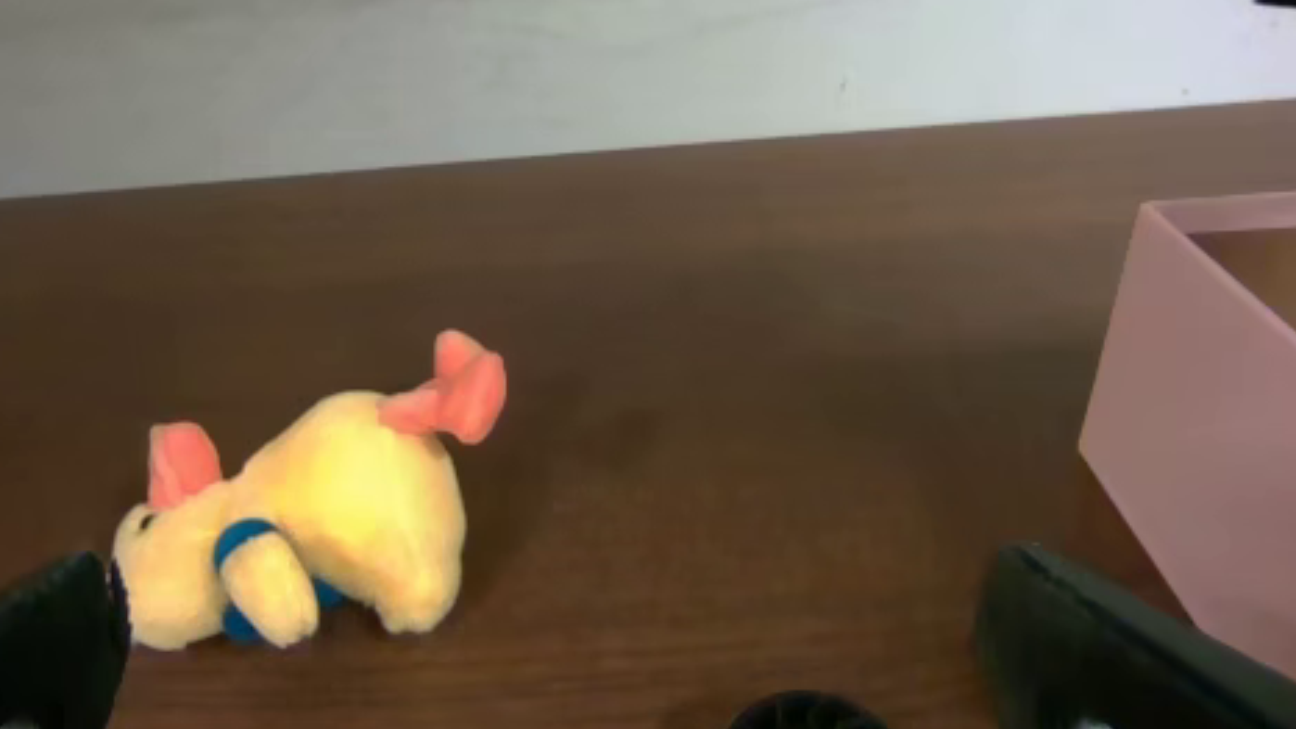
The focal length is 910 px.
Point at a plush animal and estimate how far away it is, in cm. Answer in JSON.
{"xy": [335, 524], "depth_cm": 28.3}
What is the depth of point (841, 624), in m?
0.28
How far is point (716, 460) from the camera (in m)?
0.35
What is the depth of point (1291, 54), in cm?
56.9
